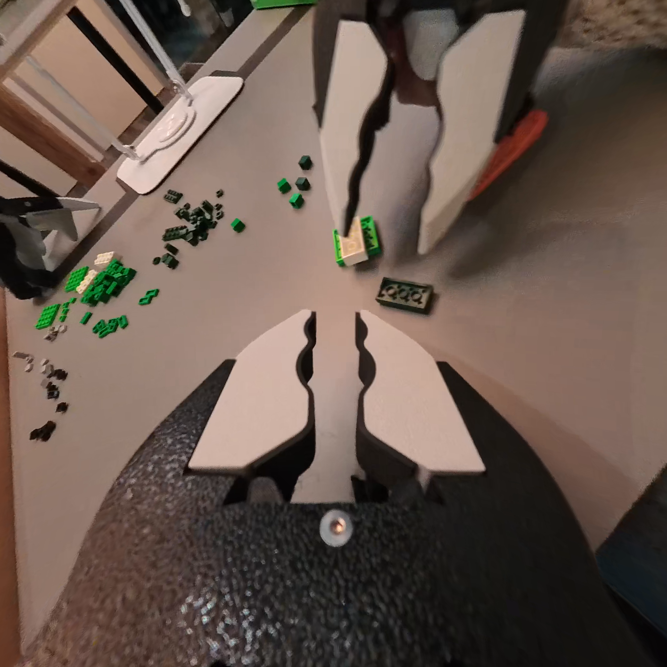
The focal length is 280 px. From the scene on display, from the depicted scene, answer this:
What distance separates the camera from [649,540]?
0.164m

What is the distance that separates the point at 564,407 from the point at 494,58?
14.8 centimetres

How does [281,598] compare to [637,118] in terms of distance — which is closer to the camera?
[281,598]

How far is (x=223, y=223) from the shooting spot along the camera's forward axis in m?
0.295

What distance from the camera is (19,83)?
7.577 feet

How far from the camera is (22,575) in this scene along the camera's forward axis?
0.220m

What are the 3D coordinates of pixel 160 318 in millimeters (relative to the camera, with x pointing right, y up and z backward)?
(-171, 15, -276)

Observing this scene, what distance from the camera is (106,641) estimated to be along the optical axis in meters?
0.038

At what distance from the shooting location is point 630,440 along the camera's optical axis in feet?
0.376

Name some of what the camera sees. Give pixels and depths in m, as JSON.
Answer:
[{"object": "bright green plate", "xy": [372, 237], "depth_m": 0.199}, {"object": "grey table", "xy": [208, 320], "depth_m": 0.247}, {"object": "dark green plate", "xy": [405, 295], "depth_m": 0.172}]

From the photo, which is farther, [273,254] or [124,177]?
[124,177]

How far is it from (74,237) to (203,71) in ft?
1.209

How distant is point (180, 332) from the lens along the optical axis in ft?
0.838

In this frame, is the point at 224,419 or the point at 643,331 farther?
the point at 643,331

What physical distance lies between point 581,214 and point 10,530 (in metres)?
0.485

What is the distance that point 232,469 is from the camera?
2.47 inches

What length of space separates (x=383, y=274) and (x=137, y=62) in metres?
4.050

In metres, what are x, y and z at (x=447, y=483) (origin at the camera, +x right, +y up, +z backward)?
(0.025, -0.032, -0.060)
